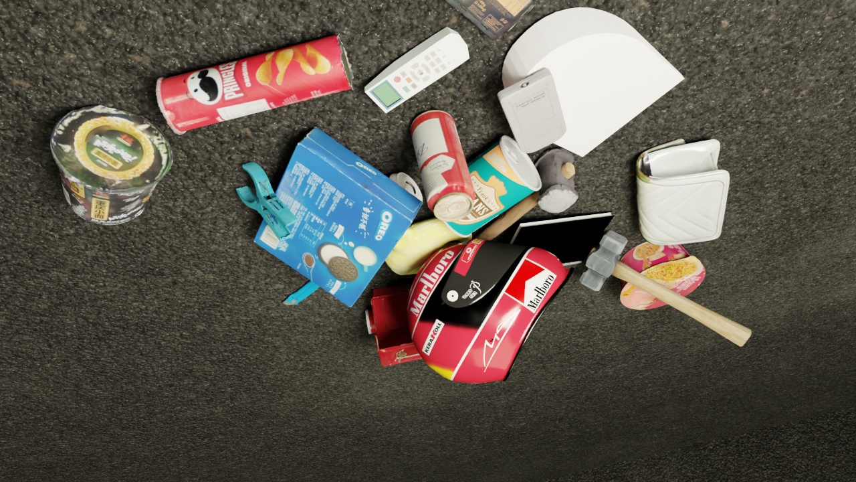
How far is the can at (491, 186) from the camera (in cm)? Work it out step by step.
Edges: (444, 223), (533, 164)
Real size across the view ≈ 17.0 cm
Size in pixels = √((533 − 444)² + (223 − 164)²) = 107 px
Focal length ≈ 610 px
Depth = focal length × real size / size in pixels = 610 × 17.0 / 107 = 96.9 cm
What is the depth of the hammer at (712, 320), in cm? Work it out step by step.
Edges: (599, 242), (742, 346)
Real size across the view ≈ 34.1 cm
Size in pixels = √((742 − 599)² + (346 − 242)²) = 177 px
Depth = focal length × real size / size in pixels = 610 × 34.1 / 177 = 117.5 cm
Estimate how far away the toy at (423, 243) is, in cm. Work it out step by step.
Edges: (385, 262), (470, 233)
Real size across the view ≈ 16.1 cm
Size in pixels = √((470 − 385)² + (262 − 233)²) = 90 px
Depth = focal length × real size / size in pixels = 610 × 16.1 / 90 = 109.1 cm
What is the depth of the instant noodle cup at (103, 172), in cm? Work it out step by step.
Edges: (53, 156), (172, 157)
Real size across the view ≈ 15.9 cm
Size in pixels = √((172 − 53)² + (157 − 156)²) = 119 px
Depth = focal length × real size / size in pixels = 610 × 15.9 / 119 = 81.5 cm
